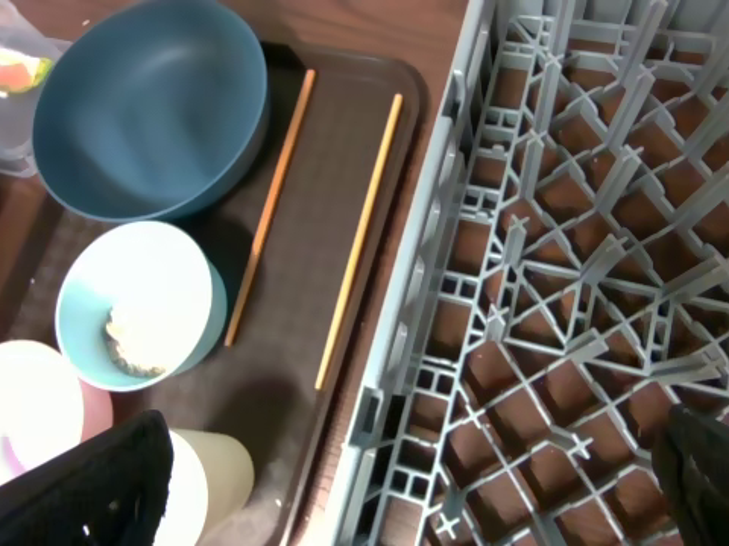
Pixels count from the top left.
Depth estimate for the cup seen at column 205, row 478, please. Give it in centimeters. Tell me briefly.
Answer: The distance between the lens and the cup seen at column 205, row 478 is 27.9 cm.
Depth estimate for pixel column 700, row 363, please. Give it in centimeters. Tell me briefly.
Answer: The distance between the lens and pixel column 700, row 363 is 23.6 cm.
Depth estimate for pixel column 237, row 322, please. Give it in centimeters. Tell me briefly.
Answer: The distance between the lens and pixel column 237, row 322 is 38.2 cm.
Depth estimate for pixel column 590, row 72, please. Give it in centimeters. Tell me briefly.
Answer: The distance between the lens and pixel column 590, row 72 is 36.5 cm.
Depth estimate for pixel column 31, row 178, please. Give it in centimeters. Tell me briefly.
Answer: The distance between the lens and pixel column 31, row 178 is 46.8 cm.
